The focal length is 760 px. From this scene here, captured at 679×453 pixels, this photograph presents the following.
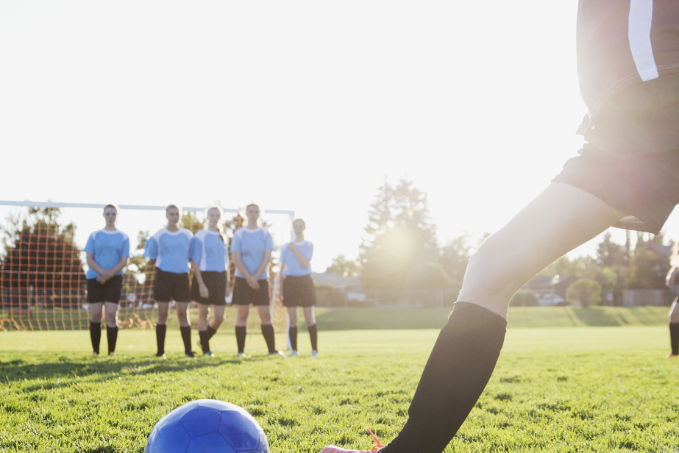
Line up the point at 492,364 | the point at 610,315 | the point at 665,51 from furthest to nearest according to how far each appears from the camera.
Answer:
1. the point at 610,315
2. the point at 492,364
3. the point at 665,51

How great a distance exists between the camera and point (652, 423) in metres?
5.02

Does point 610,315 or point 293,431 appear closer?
point 293,431

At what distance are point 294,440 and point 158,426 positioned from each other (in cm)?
154

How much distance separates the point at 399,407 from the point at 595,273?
75284mm

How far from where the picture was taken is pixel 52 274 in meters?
19.7

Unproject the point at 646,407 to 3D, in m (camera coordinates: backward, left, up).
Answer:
(-5.74, -2.39, -1.40)

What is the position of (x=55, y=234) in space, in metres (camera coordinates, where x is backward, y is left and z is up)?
(-19.68, 6.78, -0.14)

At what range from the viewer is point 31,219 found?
772 inches

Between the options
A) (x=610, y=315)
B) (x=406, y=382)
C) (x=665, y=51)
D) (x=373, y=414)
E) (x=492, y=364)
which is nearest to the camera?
(x=665, y=51)

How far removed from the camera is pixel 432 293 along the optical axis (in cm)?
5626

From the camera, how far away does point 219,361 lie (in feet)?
33.3

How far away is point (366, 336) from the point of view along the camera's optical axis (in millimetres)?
23439

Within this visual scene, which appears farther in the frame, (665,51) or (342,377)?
(342,377)

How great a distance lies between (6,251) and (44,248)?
2.69 ft

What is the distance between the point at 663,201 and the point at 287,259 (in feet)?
35.0

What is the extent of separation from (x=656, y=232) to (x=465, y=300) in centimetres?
69

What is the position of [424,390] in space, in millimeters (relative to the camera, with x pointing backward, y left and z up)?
(-2689, -306, -569)

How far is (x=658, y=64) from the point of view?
2277 mm

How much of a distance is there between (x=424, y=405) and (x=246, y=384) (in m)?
4.75

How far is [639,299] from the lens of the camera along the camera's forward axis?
59.7 m

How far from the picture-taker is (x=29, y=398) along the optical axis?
6.47 meters

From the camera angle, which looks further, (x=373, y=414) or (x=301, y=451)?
(x=373, y=414)
